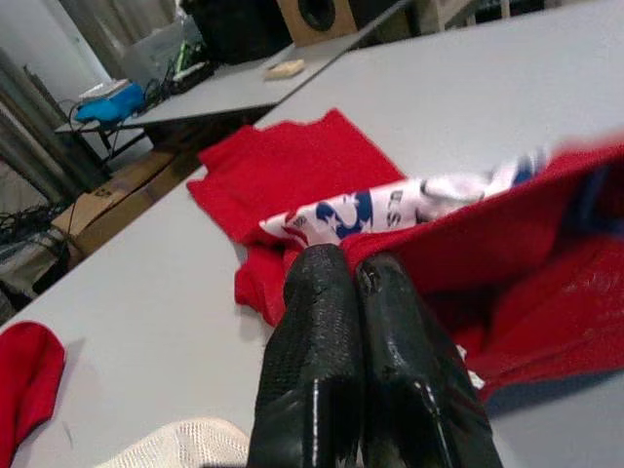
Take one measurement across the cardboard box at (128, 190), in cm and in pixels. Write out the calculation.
Real span ~ 37.9 cm
Opposite edges: (71, 236), (174, 154)
Span in pixels = sqrt((174 - 71)**2 + (236 - 154)**2) = 132 px
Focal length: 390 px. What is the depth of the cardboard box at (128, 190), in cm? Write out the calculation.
Depth = focal length * real span / span in pixels = 390 * 37.9 / 132 = 112.0 cm
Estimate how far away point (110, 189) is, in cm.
121.0
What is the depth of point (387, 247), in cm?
11.4
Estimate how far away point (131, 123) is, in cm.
111.5
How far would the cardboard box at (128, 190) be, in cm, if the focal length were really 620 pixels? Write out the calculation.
Depth = focal length * real span / span in pixels = 620 * 37.9 / 132 = 178.0 cm
